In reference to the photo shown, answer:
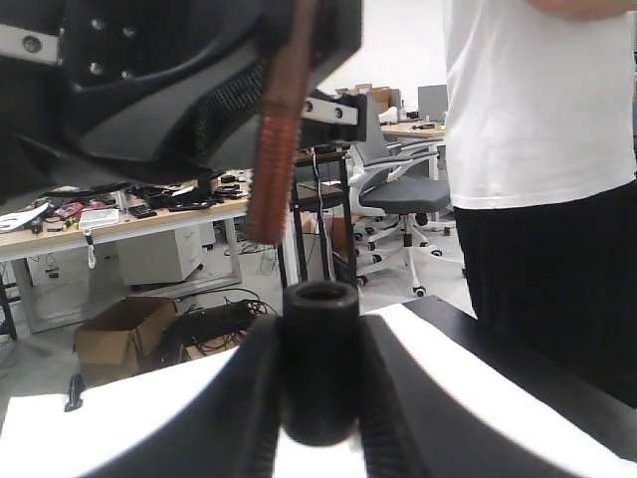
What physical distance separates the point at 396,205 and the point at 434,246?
0.696m

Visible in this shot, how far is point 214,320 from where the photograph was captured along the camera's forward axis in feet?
7.249

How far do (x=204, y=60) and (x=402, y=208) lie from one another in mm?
2461

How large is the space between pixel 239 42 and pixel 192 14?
0.025 meters

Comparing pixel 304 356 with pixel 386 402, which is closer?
pixel 386 402

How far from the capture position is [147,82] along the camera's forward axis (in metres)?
0.118

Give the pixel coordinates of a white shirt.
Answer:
[537, 100]

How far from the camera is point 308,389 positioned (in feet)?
0.345

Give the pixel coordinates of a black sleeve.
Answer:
(319,354)

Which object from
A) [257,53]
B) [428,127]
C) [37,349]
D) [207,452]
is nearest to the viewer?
[207,452]

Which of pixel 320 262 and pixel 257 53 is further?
pixel 320 262

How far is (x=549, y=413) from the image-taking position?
54.6cm

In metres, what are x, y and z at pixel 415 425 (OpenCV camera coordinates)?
(0.014, 0.031, 0.072)

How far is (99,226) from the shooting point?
1.650m

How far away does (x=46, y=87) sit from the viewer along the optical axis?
0.137 metres

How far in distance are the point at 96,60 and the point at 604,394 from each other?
635 millimetres

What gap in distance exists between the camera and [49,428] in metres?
0.622

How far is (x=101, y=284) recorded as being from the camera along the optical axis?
10.586 ft

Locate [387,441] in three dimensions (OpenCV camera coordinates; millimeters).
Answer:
(11, 37, 81)
